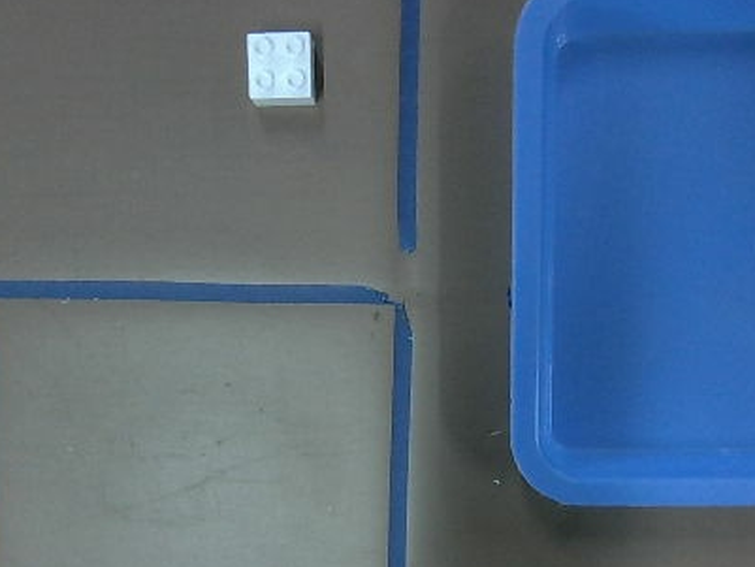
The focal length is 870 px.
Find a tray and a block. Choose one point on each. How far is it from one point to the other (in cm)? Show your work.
Tray: at (748, 242), depth ≈ 45.8 cm
Block: at (281, 68), depth ≈ 44.8 cm
Offset in the image plane ≈ 26.0 cm
Depth offset = 45.8 - 44.8 = 1.0 cm
Total distance = sqrt(offset in the image plane^2 + depth offset^2) = sqrt(26.0^2 + 1.0^2) = 26.0 cm
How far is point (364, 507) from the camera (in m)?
0.490
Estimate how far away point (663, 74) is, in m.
0.448
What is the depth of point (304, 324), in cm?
47.7
